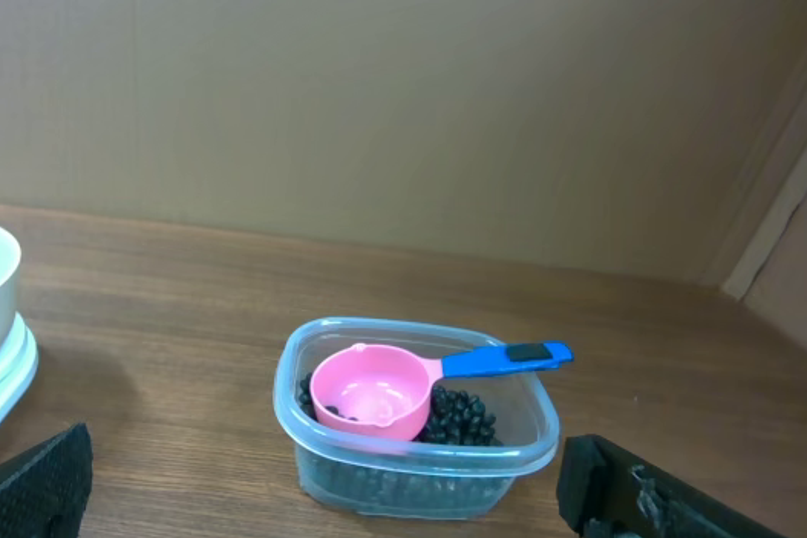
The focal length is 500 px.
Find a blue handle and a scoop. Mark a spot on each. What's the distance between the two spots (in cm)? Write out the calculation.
Blue handle: at (510, 359), depth ≈ 30.0 cm
Scoop: at (374, 380), depth ≈ 32.9 cm
Difference across the image ≈ 8.2 cm
Depth difference = 32.9 - 30.0 = 2.9 cm
Total distance = √(difference across the image² + depth difference²) = √(8.2² + 2.9²) = 8.7 cm
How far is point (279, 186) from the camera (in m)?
0.606
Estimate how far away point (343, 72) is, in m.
0.546
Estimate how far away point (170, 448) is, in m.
0.317
